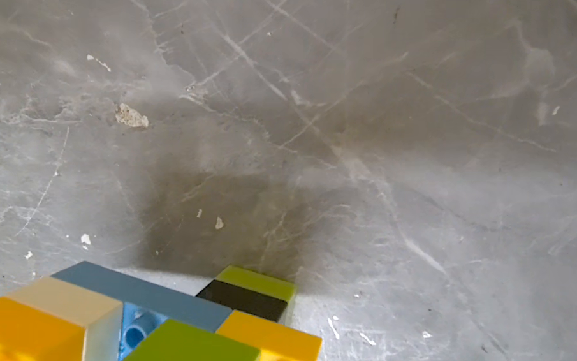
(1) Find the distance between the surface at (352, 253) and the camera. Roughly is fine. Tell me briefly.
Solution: Approximately 7 inches.
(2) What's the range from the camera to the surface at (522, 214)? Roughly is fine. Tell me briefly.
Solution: Maybe 7 inches.
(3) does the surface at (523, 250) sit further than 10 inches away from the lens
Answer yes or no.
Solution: no
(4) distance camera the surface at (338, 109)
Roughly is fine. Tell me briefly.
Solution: It's roughly 7 inches from the lens.
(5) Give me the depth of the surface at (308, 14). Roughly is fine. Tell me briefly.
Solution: I'd say 7 inches.
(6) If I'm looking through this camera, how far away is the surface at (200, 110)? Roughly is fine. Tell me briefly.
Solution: I'd estimate 7 inches.
